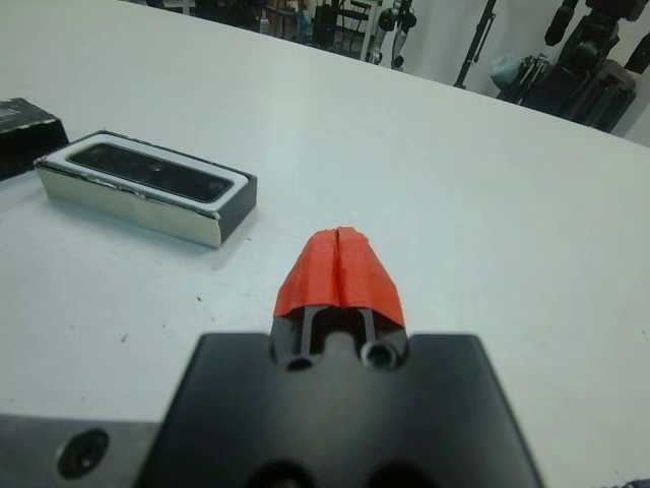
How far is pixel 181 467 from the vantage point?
0.041m

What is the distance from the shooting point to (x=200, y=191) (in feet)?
0.533

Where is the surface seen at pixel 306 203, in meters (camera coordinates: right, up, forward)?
(-0.020, 0.041, 0.211)

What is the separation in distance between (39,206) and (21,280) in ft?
0.182

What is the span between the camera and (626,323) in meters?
0.188

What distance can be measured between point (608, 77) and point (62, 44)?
9.373ft

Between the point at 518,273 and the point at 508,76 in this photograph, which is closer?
the point at 518,273

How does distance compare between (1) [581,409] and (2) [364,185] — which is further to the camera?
(2) [364,185]

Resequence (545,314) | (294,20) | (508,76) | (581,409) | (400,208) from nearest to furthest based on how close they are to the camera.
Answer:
(581,409)
(545,314)
(400,208)
(508,76)
(294,20)

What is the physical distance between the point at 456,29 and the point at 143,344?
3.318 metres

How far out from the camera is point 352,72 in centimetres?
52.2

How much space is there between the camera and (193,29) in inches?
20.72

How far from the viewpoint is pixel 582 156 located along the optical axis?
17.00 inches

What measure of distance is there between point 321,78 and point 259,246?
38.7 centimetres

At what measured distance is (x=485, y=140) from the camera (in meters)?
0.389

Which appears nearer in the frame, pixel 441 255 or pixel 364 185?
pixel 441 255

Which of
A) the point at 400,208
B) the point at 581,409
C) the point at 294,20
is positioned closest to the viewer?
the point at 581,409

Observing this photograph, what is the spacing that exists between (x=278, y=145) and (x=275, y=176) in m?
0.052

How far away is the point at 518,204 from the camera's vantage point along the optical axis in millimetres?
277

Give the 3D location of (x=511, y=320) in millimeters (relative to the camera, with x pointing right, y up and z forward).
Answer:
(99, -32, 170)

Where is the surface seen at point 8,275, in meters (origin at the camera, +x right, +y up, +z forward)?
(-0.141, -0.005, 0.127)

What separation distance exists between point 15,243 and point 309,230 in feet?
0.475

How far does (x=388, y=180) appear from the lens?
0.260 meters
